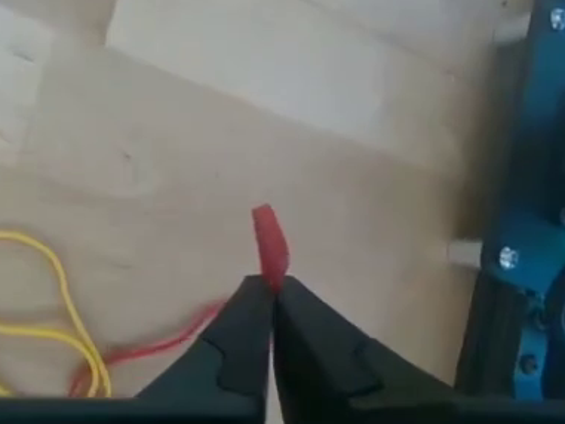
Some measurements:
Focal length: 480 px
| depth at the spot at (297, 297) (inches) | 3.6 |
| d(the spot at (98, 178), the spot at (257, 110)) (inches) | 2.5 |
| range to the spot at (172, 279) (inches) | 6.5 |
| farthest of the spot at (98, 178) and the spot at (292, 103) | spot at (292, 103) |
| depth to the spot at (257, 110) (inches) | 7.0 |
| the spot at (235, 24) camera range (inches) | 6.8 |
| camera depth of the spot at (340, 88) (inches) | 7.8 |
